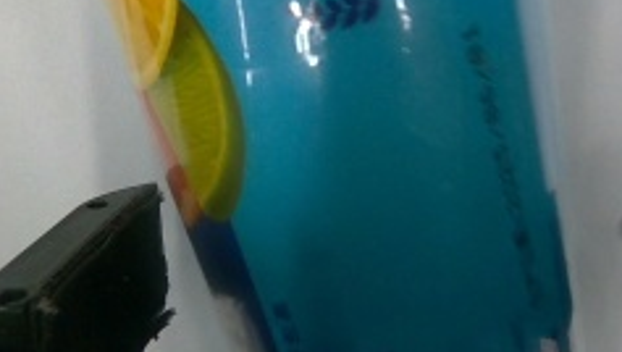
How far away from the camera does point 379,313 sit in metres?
0.068

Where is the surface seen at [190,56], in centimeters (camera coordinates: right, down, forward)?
(-1.3, -1.3, 6.3)

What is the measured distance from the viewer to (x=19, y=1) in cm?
10.9

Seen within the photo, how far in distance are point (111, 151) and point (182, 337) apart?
0.150ft

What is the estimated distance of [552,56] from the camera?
124mm

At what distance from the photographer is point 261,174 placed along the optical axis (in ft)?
0.213

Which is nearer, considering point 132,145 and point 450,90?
point 450,90

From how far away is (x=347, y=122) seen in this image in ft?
0.201

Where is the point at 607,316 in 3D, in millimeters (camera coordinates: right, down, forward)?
(79, 37, 146)

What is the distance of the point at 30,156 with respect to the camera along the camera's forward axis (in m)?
0.117

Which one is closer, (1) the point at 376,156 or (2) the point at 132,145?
(1) the point at 376,156

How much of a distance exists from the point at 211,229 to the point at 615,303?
122 millimetres

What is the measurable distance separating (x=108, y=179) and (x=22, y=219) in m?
0.019

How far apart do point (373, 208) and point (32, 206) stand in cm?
8.5

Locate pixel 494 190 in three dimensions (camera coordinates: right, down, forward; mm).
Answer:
(21, 2, 65)

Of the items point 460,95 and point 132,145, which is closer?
point 460,95

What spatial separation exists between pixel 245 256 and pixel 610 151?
103mm

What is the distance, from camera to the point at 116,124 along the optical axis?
0.384 feet

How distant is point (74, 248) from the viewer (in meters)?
0.072

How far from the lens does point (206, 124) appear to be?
0.214 feet
